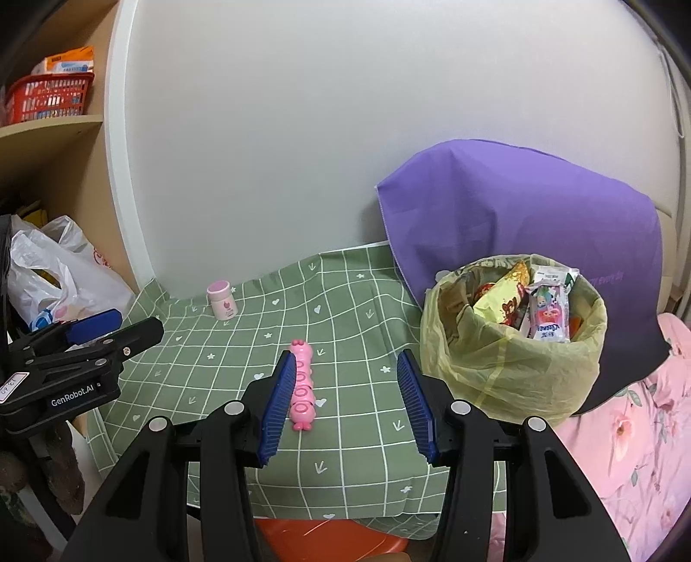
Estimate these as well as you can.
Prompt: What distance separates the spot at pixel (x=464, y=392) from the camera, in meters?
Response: 0.284 m.

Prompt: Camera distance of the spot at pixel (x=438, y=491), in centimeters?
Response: 24.8 cm.

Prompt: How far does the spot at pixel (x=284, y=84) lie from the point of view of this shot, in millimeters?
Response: 380 mm.

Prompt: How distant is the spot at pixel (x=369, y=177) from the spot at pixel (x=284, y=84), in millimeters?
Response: 250 mm.

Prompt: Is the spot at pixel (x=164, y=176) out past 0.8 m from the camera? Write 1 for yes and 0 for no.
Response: 0

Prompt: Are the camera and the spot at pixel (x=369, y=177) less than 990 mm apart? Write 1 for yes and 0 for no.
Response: 1

